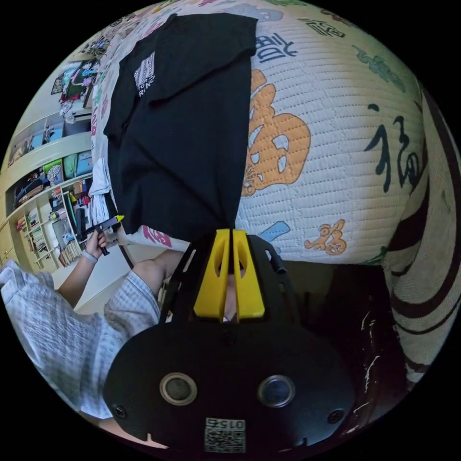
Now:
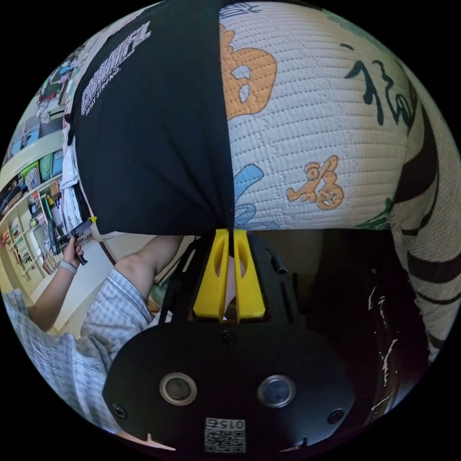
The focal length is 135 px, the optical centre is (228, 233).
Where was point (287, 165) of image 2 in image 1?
[307, 225]
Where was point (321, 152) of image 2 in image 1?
[333, 217]
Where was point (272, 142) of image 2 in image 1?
[298, 208]
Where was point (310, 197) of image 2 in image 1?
[321, 247]
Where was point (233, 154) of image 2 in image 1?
[269, 211]
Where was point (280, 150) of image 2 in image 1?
[303, 213]
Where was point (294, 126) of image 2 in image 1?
[316, 197]
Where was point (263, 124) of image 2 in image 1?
[294, 193]
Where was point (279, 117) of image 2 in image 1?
[306, 189]
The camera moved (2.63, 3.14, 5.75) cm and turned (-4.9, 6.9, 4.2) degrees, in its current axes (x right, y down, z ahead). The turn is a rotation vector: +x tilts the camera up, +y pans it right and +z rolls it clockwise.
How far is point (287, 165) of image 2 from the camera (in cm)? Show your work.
Same point in image 1: (307, 225)
Lens distortion: too large to triangulate
Estimated depth ≈ 10.9 cm
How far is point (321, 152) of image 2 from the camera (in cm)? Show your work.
Same point in image 1: (333, 217)
Lens distortion: too large to triangulate
Estimated depth ≈ 9.1 cm
